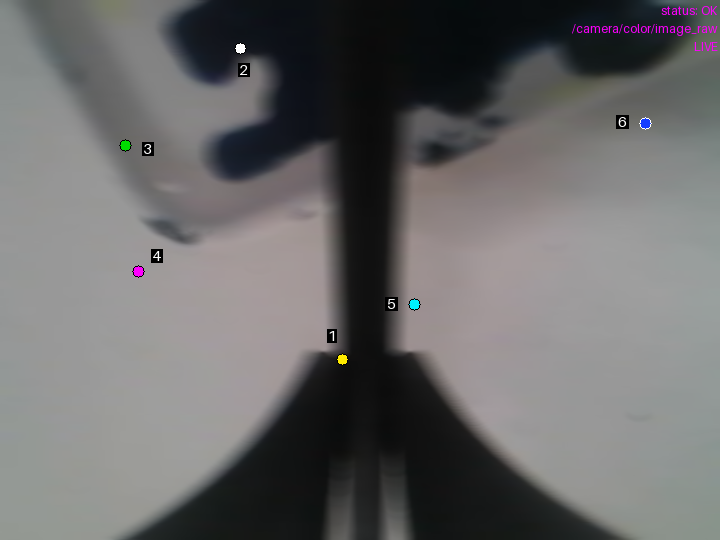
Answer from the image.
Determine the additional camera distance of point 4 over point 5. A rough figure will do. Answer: 4cm
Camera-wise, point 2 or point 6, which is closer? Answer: point 6
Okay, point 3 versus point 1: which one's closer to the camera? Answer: point 1
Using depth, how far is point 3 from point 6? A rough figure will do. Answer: 15cm
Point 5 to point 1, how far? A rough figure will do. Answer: 7cm
